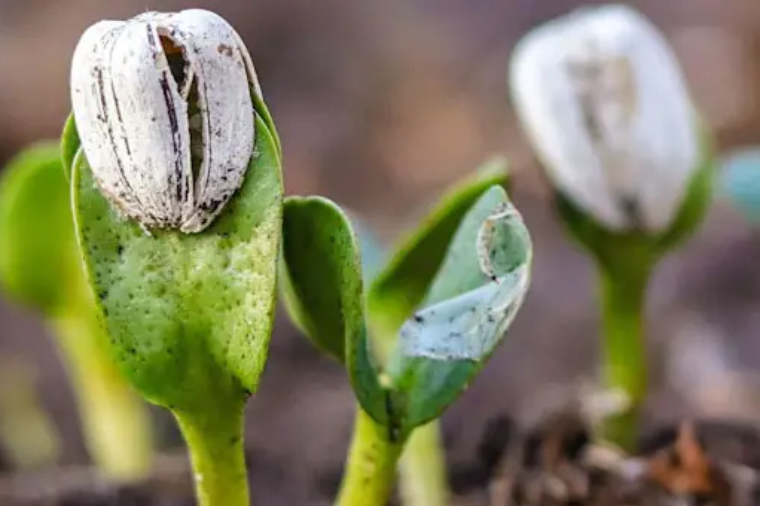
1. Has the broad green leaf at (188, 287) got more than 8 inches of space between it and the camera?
no
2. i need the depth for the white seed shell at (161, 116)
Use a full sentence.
The camera is separated from the white seed shell at (161, 116) by 4.0 inches.
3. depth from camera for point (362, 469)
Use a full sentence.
Looking through the camera, point (362, 469) is about 4.5 inches away.
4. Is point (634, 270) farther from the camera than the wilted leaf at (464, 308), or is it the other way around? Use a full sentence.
Ranking point (634, 270) and the wilted leaf at (464, 308) by depth, the farther comes out as point (634, 270).
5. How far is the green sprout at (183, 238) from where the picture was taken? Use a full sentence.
The green sprout at (183, 238) sits 4.1 inches from the camera.
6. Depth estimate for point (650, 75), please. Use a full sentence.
Measured from the camera, point (650, 75) is 5.0 inches away.
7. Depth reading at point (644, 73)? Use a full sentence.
In camera coordinates, point (644, 73) has a depth of 5.0 inches.
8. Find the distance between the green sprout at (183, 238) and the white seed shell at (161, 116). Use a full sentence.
Measured point to point, the green sprout at (183, 238) and the white seed shell at (161, 116) are 0.3 inches apart.
